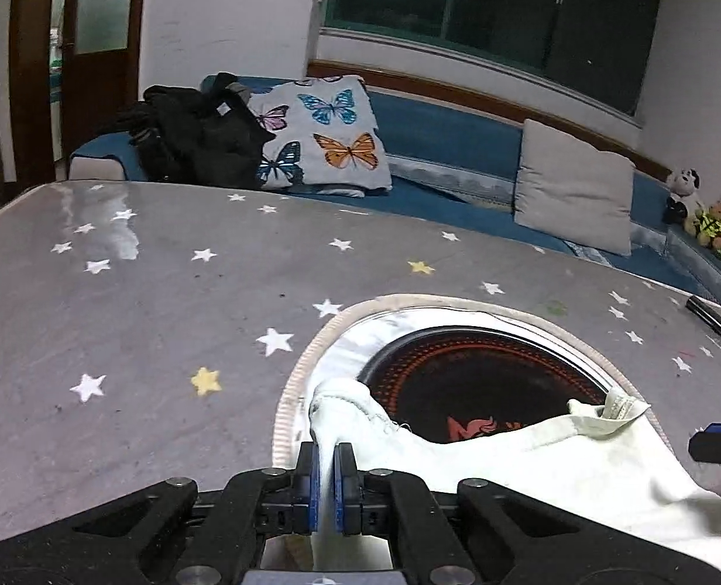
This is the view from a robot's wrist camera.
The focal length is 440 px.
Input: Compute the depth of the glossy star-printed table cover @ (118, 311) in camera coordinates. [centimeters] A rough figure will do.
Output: 29 cm.
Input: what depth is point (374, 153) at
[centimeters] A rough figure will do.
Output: 158 cm.
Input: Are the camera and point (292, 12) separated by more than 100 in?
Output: Nope.
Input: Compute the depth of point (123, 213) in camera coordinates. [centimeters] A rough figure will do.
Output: 44 cm.
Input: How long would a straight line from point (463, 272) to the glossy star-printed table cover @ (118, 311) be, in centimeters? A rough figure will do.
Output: 33 cm.
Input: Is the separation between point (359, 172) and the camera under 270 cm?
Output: Yep.
